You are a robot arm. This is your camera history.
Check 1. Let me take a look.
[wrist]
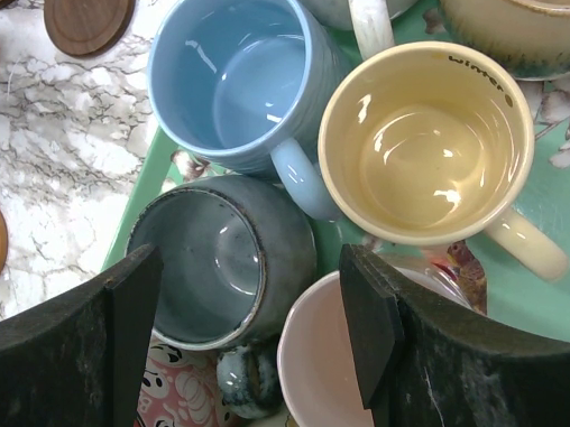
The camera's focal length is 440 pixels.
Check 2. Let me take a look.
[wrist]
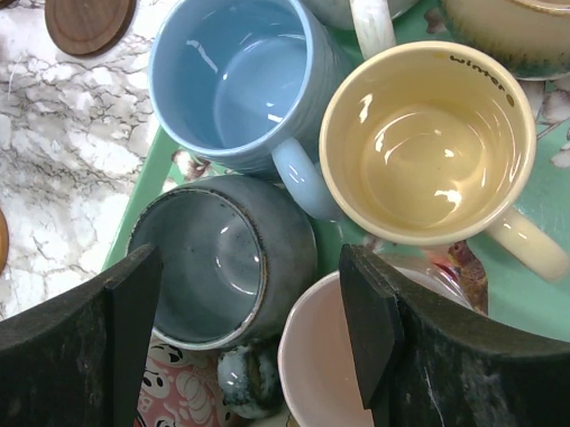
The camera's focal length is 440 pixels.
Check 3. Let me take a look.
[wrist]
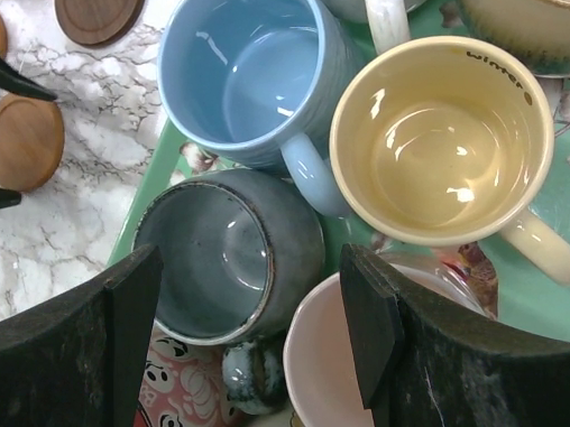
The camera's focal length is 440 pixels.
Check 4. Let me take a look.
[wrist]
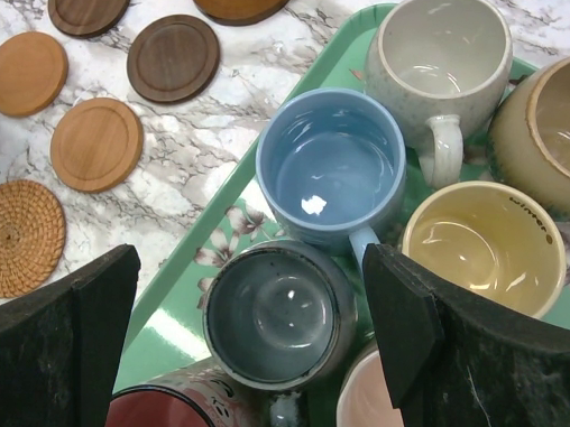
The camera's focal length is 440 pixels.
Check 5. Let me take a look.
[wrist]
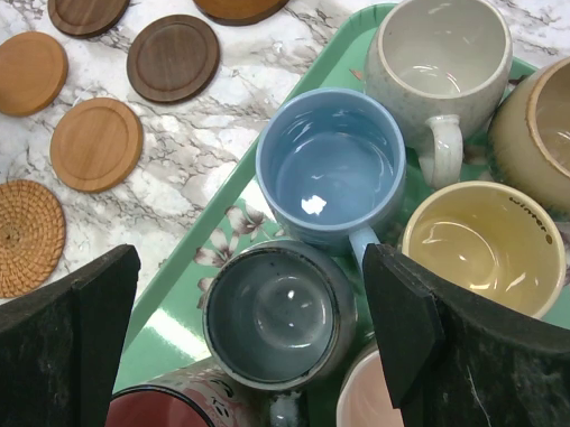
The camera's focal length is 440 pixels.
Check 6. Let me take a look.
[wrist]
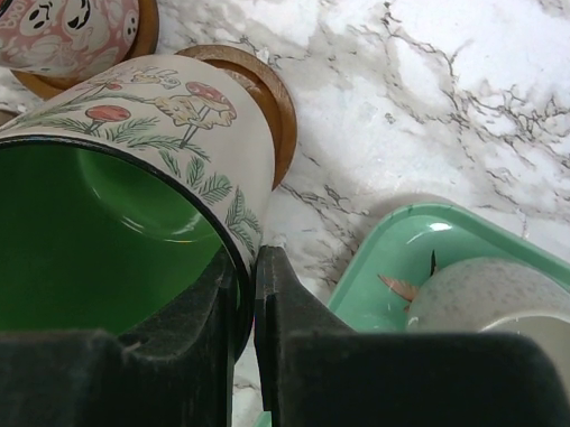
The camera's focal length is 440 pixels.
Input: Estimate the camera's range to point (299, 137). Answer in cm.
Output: 28.9 cm
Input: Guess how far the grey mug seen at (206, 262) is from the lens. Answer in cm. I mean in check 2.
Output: 29.0 cm
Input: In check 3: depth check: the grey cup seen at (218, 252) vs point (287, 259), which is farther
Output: the grey cup seen at (218, 252)
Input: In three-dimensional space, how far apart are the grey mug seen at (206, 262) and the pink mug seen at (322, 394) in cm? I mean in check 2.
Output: 11.9 cm
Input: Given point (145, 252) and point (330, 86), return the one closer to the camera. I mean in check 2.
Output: point (145, 252)
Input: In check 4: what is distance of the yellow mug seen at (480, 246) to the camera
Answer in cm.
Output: 31.8 cm
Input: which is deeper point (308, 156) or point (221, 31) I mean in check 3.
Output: point (221, 31)
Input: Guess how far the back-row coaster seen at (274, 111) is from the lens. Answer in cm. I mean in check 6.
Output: 27.6 cm
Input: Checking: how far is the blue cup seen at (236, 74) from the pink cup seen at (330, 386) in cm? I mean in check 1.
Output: 19.9 cm
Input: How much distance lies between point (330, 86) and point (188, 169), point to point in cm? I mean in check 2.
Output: 14.1 cm
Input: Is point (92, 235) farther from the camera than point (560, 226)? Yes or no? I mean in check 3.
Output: yes
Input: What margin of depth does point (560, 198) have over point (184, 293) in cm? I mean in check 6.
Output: 18.6 cm
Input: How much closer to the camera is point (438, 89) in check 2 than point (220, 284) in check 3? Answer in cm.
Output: 7.0 cm
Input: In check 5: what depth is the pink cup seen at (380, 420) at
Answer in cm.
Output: 30.1 cm
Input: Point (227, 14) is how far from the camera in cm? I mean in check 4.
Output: 39.1 cm
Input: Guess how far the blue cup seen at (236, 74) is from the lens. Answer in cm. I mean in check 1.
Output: 29.0 cm
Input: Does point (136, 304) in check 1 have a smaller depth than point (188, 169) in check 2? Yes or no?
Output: yes
